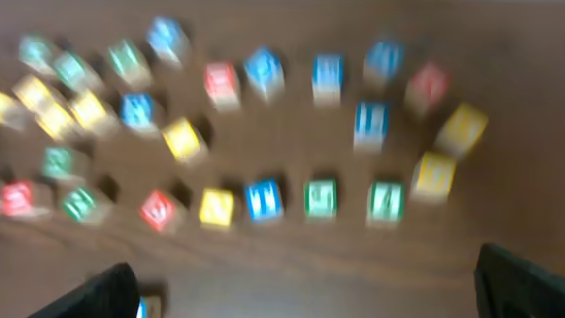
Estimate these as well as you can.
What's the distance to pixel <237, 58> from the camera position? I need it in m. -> about 0.403 m
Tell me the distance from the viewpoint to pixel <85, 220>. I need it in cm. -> about 35.3 cm
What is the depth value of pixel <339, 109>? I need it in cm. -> about 37.1 cm
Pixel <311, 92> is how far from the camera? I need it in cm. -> about 38.0 cm
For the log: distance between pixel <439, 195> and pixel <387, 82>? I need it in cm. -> about 13.1 cm
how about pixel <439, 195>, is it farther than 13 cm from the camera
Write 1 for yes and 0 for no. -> 1
